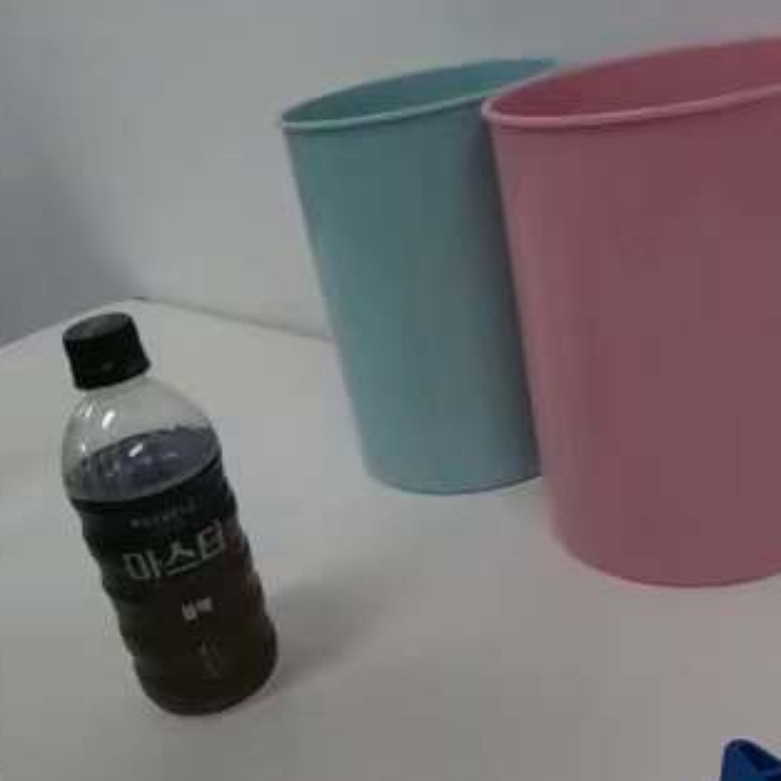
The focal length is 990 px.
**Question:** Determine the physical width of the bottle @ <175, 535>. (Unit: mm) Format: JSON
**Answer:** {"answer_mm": 66}

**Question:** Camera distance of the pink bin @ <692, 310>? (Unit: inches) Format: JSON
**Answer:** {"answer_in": 15.9}

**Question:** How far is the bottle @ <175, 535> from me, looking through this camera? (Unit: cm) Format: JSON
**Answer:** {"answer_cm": 40.9}

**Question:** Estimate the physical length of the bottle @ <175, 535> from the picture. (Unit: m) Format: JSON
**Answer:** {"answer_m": 0.186}

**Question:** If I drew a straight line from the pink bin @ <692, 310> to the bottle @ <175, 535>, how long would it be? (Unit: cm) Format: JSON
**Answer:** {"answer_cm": 23.3}

